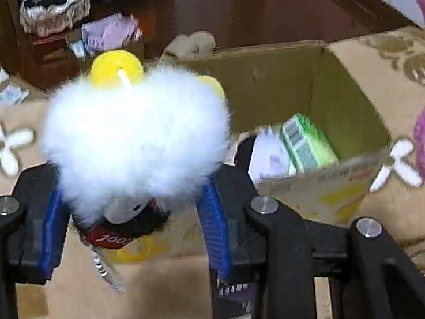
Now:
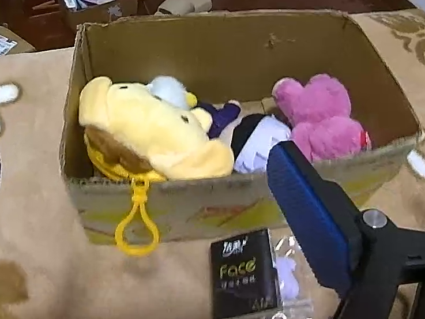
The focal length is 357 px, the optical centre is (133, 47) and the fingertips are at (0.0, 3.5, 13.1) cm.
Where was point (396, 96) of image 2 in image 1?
[372, 114]
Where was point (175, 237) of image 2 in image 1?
[175, 253]
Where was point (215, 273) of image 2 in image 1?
[213, 281]
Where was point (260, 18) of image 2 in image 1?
[243, 55]
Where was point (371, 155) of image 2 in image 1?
[341, 166]
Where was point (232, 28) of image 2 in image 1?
[219, 65]
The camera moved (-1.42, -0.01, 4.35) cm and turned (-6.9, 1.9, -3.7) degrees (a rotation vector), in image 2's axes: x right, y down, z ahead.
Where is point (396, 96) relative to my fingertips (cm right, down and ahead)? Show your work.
In image 1: (372, 114)
Lens distortion: too large to triangulate
Estimated depth ≈ 21.5 cm
Right of the camera ≈ 20.0 cm
Down from the camera ≈ 3.8 cm
From the fingertips = (right, down, depth) - fingertips = (20.0, 3.8, 21.5) - (0.0, 3.5, 13.1) = (20.0, 0.3, 8.4) cm
Between the fingers? no
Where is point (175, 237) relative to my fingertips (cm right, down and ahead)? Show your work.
In image 1: (175, 253)
Lens distortion: too large to triangulate
Estimated depth ≈ 23.9 cm
Right of the camera ≈ 3.1 cm
Down from the camera ≈ 14.3 cm
From the fingertips = (right, down, depth) - fingertips = (3.1, 14.3, 23.9) - (0.0, 3.5, 13.1) = (3.1, 10.8, 10.8) cm
Between the fingers? no
